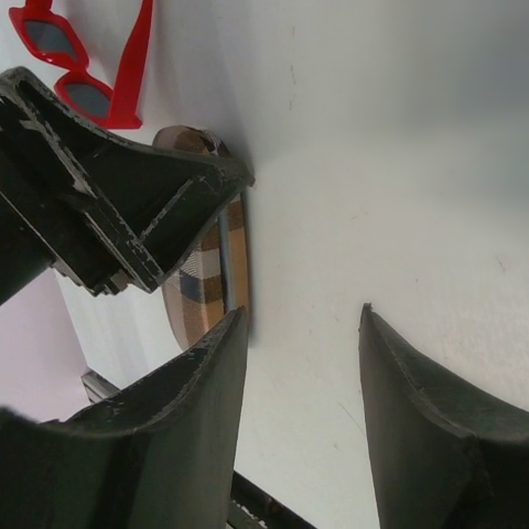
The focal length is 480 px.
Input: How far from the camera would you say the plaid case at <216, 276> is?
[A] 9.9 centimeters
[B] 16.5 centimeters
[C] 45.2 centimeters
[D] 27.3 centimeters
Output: D
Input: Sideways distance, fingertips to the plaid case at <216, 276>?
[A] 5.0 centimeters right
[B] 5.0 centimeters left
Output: B
